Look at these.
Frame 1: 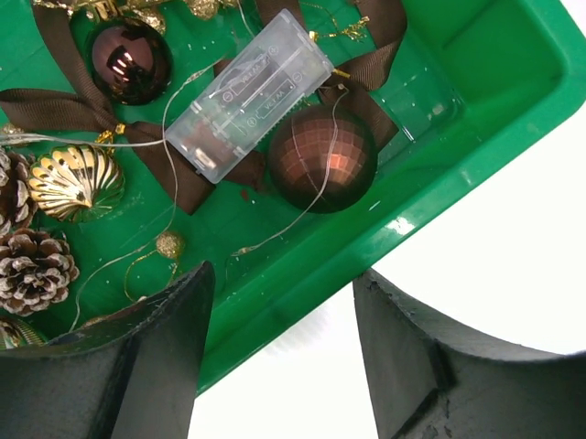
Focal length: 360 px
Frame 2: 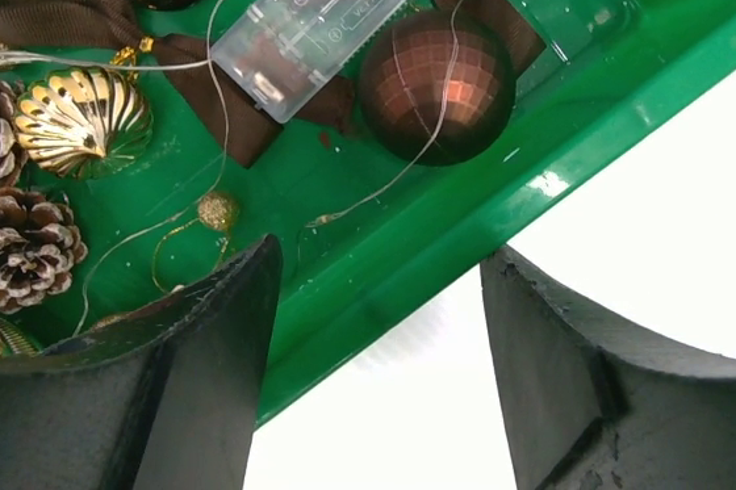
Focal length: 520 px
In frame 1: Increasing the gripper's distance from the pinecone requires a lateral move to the right.
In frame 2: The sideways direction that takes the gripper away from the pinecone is right.
